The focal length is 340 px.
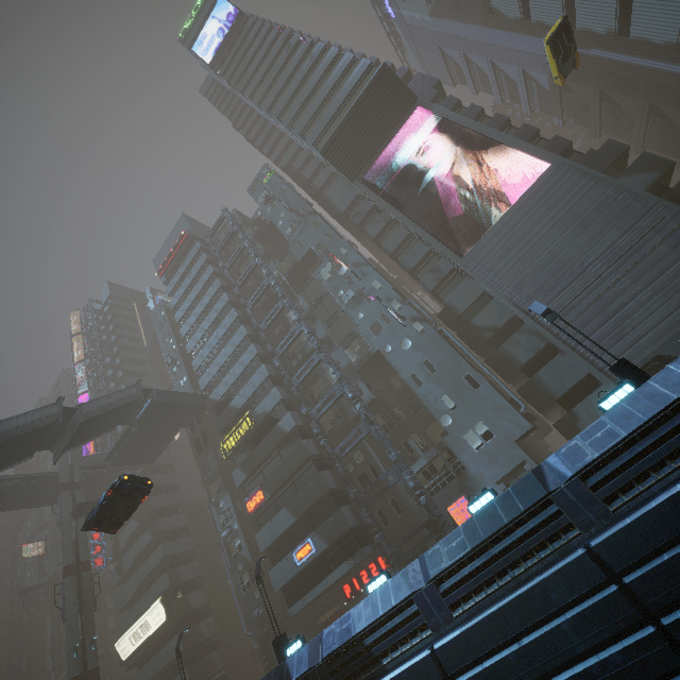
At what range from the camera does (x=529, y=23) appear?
1626 inches

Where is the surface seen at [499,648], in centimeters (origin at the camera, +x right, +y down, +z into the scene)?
(475, 918, 1011)

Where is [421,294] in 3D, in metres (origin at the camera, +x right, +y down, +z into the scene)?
(18.03, -10.02, 75.44)

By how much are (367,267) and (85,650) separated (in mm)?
42144

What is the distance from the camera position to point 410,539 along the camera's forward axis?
2277 cm

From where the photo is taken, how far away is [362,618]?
13148mm

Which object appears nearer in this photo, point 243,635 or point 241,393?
point 241,393

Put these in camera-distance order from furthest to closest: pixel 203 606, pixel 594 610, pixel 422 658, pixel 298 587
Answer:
pixel 203 606 → pixel 298 587 → pixel 422 658 → pixel 594 610

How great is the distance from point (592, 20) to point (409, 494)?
5041 cm

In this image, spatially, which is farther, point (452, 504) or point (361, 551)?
point (361, 551)

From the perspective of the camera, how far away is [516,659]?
966 centimetres

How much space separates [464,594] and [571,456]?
223 inches

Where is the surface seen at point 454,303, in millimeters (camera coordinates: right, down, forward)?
(9380, -3010, 27922)

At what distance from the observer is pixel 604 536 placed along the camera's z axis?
9.21 meters

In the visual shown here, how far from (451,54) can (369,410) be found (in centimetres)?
6416

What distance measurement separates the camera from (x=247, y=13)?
64.9 meters

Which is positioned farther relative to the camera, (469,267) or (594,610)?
(469,267)

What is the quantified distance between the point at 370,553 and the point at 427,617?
12.8 metres

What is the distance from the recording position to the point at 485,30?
4741 centimetres

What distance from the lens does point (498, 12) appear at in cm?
4316

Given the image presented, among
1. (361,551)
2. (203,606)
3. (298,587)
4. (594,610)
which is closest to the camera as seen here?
(594,610)

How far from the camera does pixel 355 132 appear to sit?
106ft

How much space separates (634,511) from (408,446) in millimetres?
19102
